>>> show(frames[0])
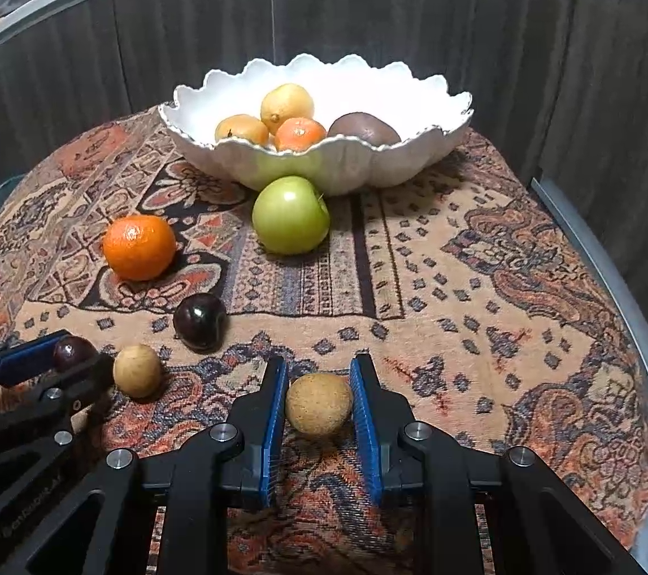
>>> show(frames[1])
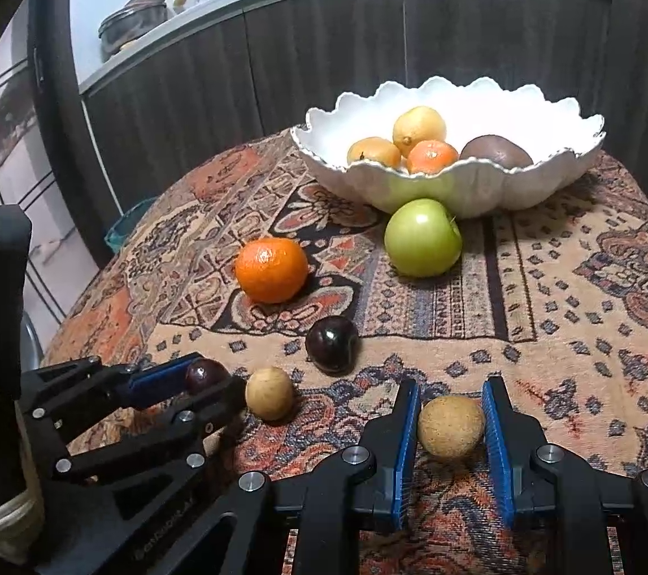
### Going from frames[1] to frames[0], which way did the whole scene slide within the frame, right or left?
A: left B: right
A

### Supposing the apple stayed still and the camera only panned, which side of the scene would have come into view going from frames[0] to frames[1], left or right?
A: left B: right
A

